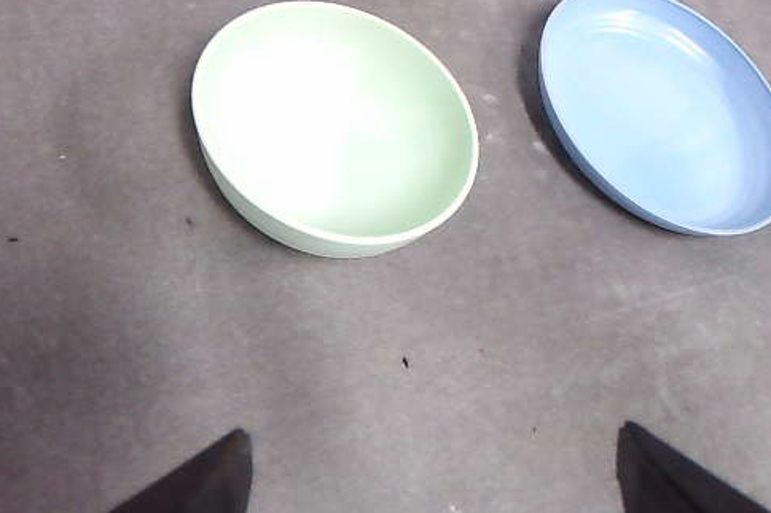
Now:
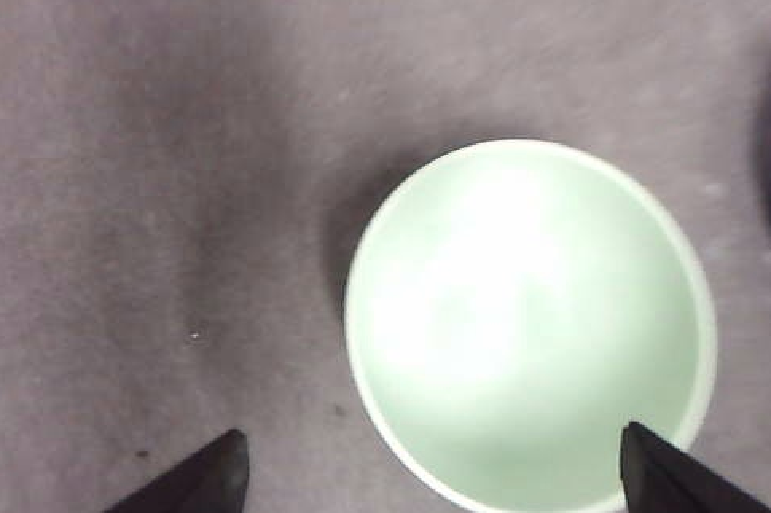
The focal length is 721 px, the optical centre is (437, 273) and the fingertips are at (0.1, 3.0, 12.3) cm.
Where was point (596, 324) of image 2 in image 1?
[402, 162]
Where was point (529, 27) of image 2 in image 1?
out of view
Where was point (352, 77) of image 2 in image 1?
out of view
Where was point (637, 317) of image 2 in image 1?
[430, 149]
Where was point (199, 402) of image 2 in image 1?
[66, 205]
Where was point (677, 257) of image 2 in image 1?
[456, 95]
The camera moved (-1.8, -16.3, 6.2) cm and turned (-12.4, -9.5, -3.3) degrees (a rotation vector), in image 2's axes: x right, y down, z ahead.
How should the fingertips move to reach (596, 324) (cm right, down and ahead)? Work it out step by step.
Match in image 1: (402, 162)
Lens distortion: small
Corrected for the turn = (402, 162) rotated by (12.4, 9.5, 3.3) degrees = (536, -6)
Disparity in y = -6 − 324 = -330 px
Pixels from centre = -6 − 273 = -279 px
Depth = (focal length × move down − pixels from centre × move ahead) ÷ disparity = (721 × (-16.3) − (-279) × 6.2) ÷ (-330) = (-11752.3 − (-1729.8)) ÷ (-330) = -10022.5 ÷ (-330) = 30.4 cm
Right of the camera = (x − centre x) × depth ÷ focal length = (596 − 437) × 30.4 ÷ 721 = 6.7 cm
Down from the camera = (y − centre y) × depth ÷ focal length = (324 − 273) × 30.4 ÷ 721 = 2.2 cm
From the fingertips = (right, down, depth) − fingertips = (6.7, 2.2, 30.4) − (0.1, 3.0, 12.3) = (6.6, -0.8, 18.1) cm
If I closed now, would that point be between the fingertips? no
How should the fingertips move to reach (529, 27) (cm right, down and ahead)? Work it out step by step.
Match in image 1: out of view, so can't triangulate
Depth ≈ 34.5 cm
Right of the camera = (x − centre x) × depth ÷ focal length = (529 − 437) × 34.5 ÷ 721 = 4.4 cm
Down from the camera = (y − centre y) × depth ÷ focal length = (27 − 273) × 34.5 ÷ 721 = -11.8 cm
From the fingertips = (right, down, depth) − fingertips = (4.4, -11.8, 34.5) − (0.1, 3.0, 12.3) = (4.3, -14.8, 22.2) cm
If I closed now, would that point be between the fingertips? no
